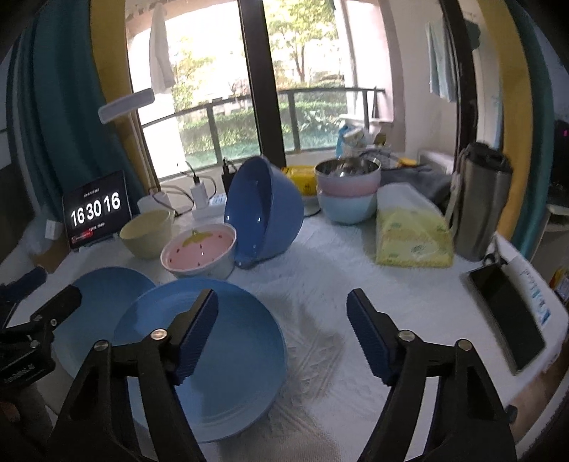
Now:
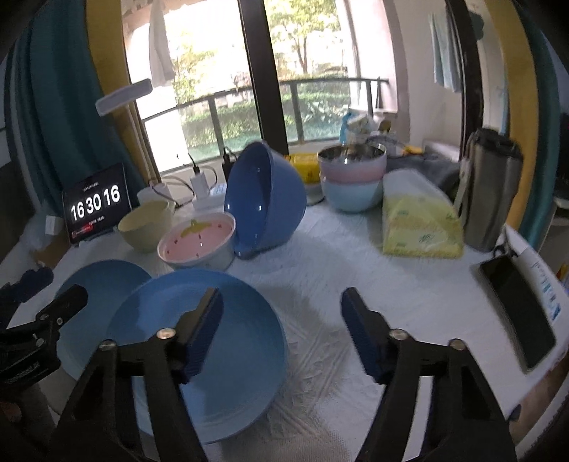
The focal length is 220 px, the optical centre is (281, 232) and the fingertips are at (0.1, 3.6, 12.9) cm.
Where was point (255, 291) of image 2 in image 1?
[255, 299]
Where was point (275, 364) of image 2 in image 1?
[274, 365]
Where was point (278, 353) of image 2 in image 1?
[278, 353]
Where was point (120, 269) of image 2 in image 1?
[121, 276]
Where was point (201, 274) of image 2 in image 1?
[203, 283]
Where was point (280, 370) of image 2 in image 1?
[280, 370]
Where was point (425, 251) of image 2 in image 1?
[417, 261]
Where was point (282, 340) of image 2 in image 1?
[282, 345]
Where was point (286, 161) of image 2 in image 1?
[284, 175]
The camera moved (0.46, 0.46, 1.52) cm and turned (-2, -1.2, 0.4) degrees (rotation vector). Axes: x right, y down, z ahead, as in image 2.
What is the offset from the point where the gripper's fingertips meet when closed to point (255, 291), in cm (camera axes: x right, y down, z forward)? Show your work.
In image 1: (255, 299)
Lens distortion: small
Corrected for the turn = (255, 299) rotated by (2, 1.2, -0.4) degrees = (260, 291)
Shift in x = 260 - 255 = 5 px, too small to triangulate
Depth by eye ~ 21.9 cm
Right of the camera ~ -2.6 cm
Down from the camera ~ 6.1 cm
From the fingertips = (right, down, depth) - fingertips = (-2.6, 6.1, 21.9) - (0.1, 3.6, 12.9) = (-2.7, 2.5, 9.0) cm
Between the fingers? no
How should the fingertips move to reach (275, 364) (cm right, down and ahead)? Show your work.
In image 1: (274, 365)
Lens distortion: too large to triangulate
Depth by eye ~ 16.3 cm
Right of the camera ~ -0.5 cm
Down from the camera ~ 11.4 cm
From the fingertips = (right, down, depth) - fingertips = (-0.5, 11.4, 16.3) - (0.1, 3.6, 12.9) = (-0.6, 7.8, 3.4) cm
Between the fingers? no
